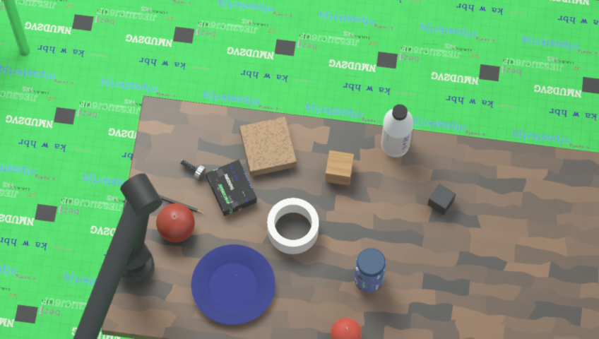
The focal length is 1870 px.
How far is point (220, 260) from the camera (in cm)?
374.2
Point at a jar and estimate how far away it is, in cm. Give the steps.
Pixel: (369, 270)
Edge pixels: (355, 268), (384, 271)
Apparent span = sqrt((384 - 355)^2 + (271 - 268)^2) = 29 px
Real span: about 5.6 cm
Depth = focal length * real span / apparent span = 1870 * 5.6 / 29 = 361.1 cm
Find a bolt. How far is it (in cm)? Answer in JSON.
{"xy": [193, 169], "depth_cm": 380.1}
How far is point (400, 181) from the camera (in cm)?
381.5
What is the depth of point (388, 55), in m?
4.877
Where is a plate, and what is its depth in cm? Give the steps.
Pixel: (233, 284)
Edge pixels: (191, 284), (275, 284)
Apparent span = 275 - 191 = 84 px
Real span: about 16.6 cm
Depth = focal length * real span / apparent span = 1870 * 16.6 / 84 = 369.5 cm
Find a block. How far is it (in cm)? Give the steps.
Pixel: (441, 199)
Edge pixels: (435, 209), (448, 189)
Apparent span = sqrt((448 - 435)^2 + (209 - 189)^2) = 24 px
Real span: about 4.7 cm
Depth = focal length * real span / apparent span = 1870 * 4.7 / 24 = 366.2 cm
